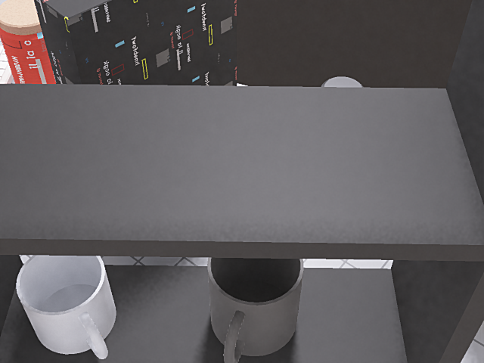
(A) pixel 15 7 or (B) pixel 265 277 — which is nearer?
(B) pixel 265 277

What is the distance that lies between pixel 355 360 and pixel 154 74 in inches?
13.71

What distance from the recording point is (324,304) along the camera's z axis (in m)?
0.67

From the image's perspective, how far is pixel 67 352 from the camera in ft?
2.07

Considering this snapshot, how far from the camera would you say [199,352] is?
0.64 metres

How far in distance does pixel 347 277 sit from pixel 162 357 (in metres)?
0.22

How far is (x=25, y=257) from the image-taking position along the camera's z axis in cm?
73.6

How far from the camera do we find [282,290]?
2.228 feet

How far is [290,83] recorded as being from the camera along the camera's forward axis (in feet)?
4.60

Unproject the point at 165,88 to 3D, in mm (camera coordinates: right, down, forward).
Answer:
(-62, -76, 515)

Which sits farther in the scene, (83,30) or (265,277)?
(265,277)

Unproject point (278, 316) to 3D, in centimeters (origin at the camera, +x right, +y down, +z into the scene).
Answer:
(3.4, 12.6, 58.6)

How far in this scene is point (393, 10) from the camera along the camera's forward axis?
3.668 ft

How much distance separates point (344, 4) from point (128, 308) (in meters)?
0.76

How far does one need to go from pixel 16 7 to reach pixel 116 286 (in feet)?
1.36

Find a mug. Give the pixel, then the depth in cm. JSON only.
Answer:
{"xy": [254, 318], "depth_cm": 57.9}

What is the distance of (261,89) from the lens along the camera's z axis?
20.27 inches

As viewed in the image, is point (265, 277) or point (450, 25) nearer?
point (265, 277)
